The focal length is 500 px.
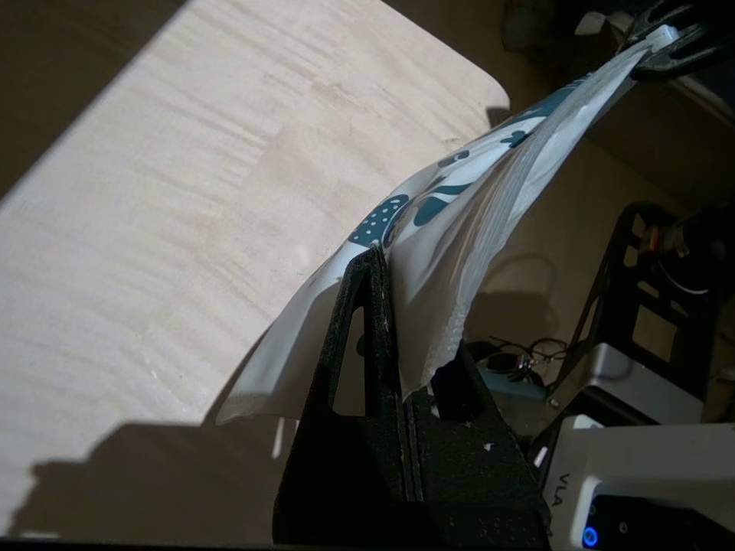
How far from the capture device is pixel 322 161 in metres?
0.273

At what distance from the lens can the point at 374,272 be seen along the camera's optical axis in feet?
0.361

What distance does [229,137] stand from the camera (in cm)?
25.6

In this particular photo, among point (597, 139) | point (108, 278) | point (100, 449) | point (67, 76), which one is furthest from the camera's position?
point (597, 139)

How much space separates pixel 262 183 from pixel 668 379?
1.668 ft

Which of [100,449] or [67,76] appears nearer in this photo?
[100,449]

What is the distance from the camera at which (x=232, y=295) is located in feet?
0.760

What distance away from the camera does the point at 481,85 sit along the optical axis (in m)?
0.338

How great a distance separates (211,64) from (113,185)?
8.9cm

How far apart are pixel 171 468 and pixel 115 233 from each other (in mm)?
106

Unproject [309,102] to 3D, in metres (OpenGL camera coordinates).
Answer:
(-0.033, 0.098, -0.282)

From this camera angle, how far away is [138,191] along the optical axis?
0.230m

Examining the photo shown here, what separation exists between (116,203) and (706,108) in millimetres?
1298

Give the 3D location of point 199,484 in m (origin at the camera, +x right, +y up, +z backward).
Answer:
(-0.069, -0.087, -0.201)

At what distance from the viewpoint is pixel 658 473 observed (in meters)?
0.388

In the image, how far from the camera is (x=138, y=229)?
22.4 cm

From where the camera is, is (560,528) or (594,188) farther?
(594,188)

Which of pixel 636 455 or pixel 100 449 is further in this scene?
pixel 636 455

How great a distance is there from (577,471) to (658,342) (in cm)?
20.0

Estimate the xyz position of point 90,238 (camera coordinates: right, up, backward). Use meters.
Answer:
(-0.122, 0.017, -0.215)

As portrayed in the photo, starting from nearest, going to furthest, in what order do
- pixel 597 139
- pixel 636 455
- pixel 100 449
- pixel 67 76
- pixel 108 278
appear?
pixel 100 449 < pixel 108 278 < pixel 67 76 < pixel 636 455 < pixel 597 139

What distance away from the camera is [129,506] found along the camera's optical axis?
189mm

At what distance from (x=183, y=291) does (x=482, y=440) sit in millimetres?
179
